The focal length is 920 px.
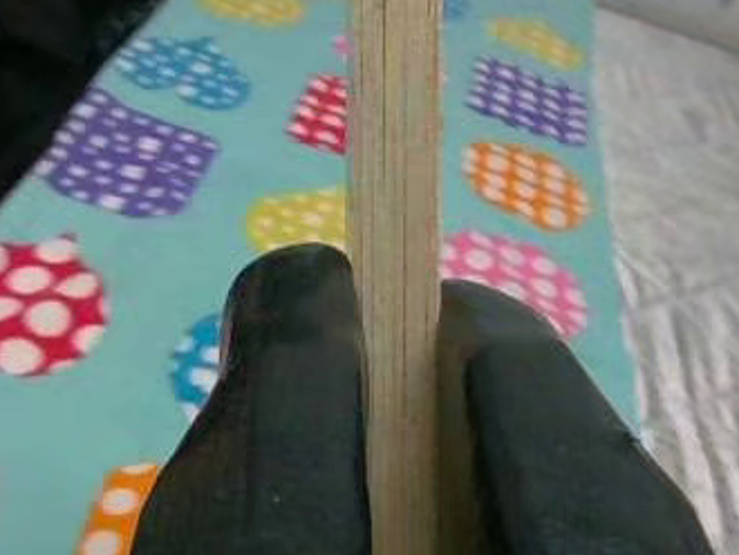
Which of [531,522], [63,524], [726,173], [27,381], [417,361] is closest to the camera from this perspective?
[531,522]

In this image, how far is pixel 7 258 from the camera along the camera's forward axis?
0.58 metres

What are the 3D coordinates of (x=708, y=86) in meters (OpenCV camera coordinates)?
(0.433, -0.245, 1.174)

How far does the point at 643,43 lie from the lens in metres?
1.22

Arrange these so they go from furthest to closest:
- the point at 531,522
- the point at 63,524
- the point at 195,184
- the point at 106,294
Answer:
the point at 195,184, the point at 106,294, the point at 63,524, the point at 531,522

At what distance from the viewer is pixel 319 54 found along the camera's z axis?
0.90m

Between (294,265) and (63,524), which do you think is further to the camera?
(63,524)

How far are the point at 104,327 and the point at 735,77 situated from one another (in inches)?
38.61

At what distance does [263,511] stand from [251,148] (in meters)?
0.71

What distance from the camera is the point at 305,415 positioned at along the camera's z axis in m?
0.07

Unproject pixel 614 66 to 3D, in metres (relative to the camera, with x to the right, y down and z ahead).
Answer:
(0.302, -0.261, 1.128)

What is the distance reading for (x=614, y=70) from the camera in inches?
43.92

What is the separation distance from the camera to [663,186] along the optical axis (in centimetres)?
92.3

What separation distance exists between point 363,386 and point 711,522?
57.4 cm

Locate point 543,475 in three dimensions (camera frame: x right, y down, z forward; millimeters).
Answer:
(12, 14, 65)

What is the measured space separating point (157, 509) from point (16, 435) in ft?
1.50

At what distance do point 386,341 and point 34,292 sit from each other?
0.52m

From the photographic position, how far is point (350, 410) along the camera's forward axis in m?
0.07

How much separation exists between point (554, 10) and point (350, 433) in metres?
1.20

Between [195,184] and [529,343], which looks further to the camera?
[195,184]

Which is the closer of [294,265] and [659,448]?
[294,265]

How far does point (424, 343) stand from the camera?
0.09 metres

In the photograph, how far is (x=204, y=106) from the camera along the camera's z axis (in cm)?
77.7
